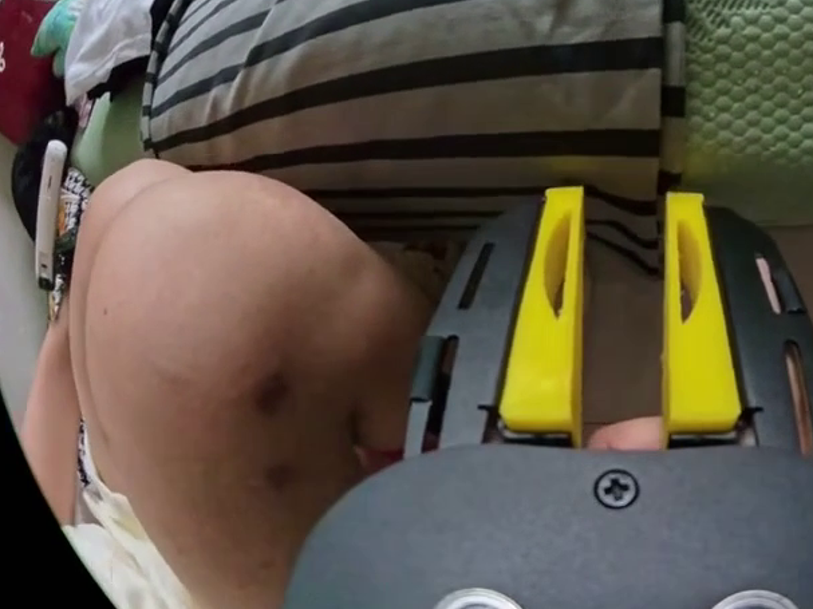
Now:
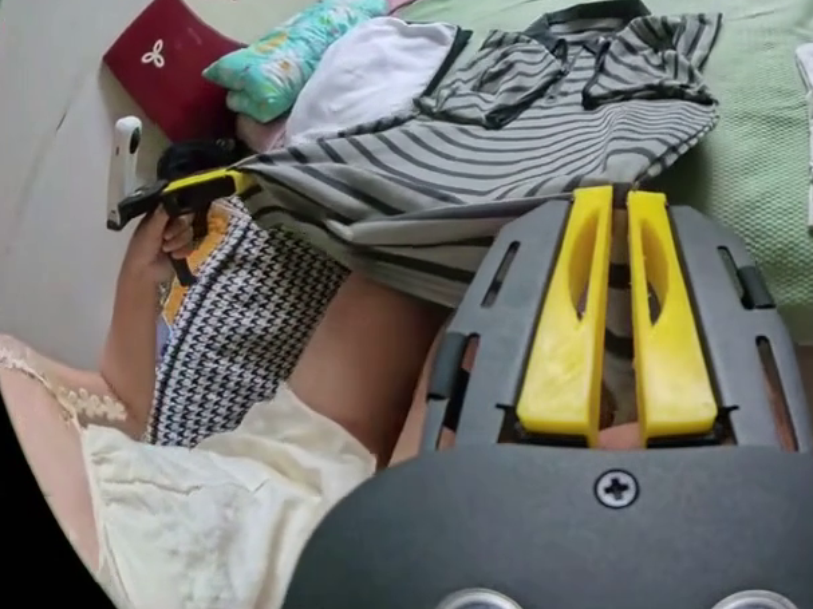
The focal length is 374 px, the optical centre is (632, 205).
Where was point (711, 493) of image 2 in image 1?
on the gripper
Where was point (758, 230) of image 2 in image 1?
out of view
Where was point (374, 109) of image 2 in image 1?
out of view
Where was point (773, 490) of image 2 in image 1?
on the gripper
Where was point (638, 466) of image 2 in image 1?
on the gripper
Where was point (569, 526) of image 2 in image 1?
on the gripper
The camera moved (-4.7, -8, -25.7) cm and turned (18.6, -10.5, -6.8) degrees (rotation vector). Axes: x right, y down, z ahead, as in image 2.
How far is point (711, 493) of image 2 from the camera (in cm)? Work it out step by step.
Match in image 1: it moves with the camera, so can't triangulate
Estimated depth ≈ 4.5 cm
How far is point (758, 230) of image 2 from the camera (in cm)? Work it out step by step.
Match in image 1: out of view, so can't triangulate
Estimated depth ≈ 40.6 cm
